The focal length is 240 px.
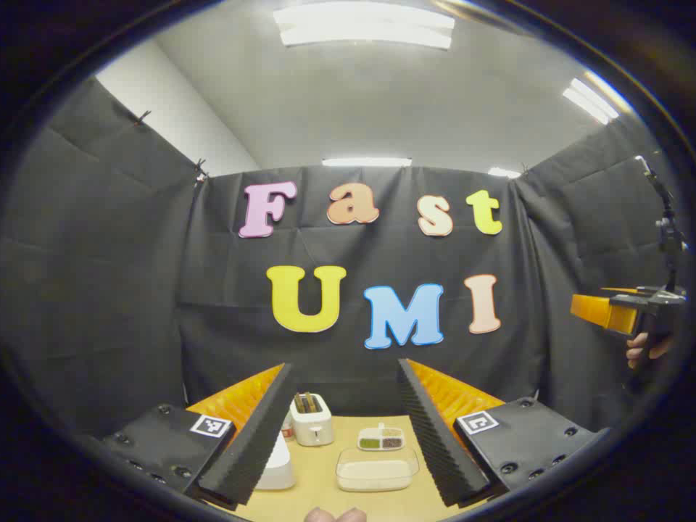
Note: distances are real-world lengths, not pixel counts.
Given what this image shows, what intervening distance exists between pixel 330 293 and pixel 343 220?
1.304 feet

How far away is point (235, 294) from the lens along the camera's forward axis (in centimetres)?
99.7

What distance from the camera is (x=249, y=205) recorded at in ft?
3.730

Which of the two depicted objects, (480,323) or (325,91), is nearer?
(480,323)

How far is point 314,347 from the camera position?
3.112 ft

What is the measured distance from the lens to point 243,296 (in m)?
0.996

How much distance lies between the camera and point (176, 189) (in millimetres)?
991

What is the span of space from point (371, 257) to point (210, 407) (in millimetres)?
983

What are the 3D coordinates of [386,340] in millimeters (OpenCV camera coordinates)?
(172, 396, 955)

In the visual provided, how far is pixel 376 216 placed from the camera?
42.83 inches

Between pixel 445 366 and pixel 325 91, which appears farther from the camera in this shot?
pixel 325 91

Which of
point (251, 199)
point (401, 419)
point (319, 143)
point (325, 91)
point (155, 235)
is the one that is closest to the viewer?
point (401, 419)

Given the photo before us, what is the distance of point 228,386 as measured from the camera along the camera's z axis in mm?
881

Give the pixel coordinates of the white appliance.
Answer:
(276, 464)

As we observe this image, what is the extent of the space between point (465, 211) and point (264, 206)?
1063mm

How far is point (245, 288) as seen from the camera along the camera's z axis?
100.6 centimetres

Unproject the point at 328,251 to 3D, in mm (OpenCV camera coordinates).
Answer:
(-91, -51, 1051)

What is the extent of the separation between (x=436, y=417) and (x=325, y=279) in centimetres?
93.9
